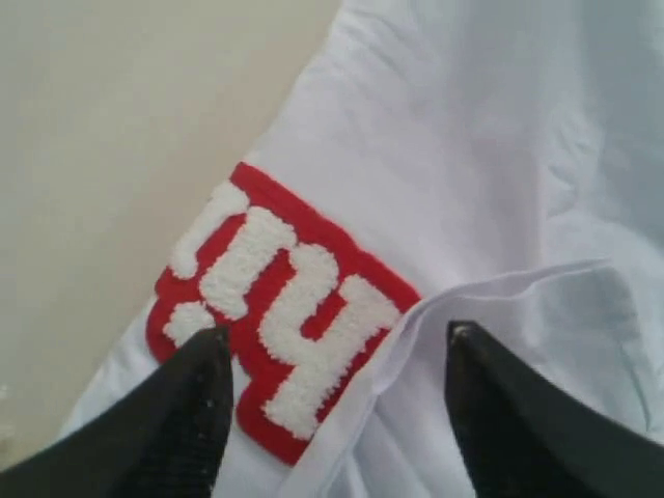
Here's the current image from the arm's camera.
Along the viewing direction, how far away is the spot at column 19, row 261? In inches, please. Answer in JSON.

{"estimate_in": 10.6}

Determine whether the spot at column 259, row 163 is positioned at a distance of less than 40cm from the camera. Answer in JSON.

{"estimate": true}

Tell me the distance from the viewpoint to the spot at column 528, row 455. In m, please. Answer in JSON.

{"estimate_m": 0.075}

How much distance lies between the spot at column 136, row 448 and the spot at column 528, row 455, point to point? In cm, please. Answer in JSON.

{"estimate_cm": 5.5}

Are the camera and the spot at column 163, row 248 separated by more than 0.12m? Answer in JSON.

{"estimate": true}

